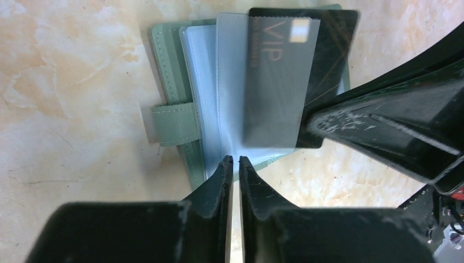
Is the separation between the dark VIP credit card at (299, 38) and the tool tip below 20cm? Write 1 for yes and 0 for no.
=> 1
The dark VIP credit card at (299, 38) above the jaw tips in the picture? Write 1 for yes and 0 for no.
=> 1
